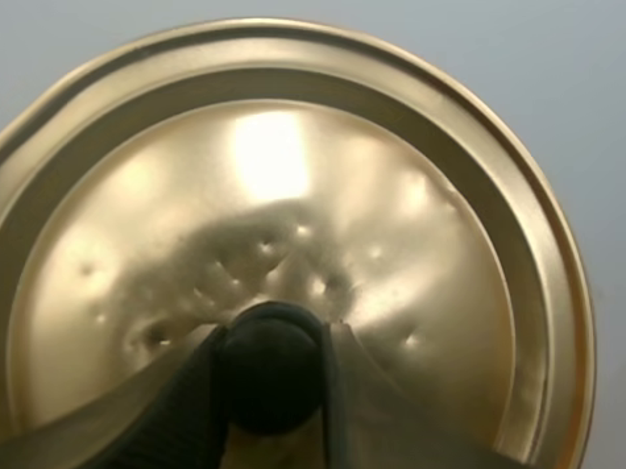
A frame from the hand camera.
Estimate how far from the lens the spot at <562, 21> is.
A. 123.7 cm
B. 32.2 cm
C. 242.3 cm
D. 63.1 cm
B. 32.2 cm
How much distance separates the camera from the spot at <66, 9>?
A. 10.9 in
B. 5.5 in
A. 10.9 in
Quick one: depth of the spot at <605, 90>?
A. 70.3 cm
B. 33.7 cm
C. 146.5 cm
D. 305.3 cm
B. 33.7 cm
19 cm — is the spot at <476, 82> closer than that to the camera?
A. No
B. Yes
A. No
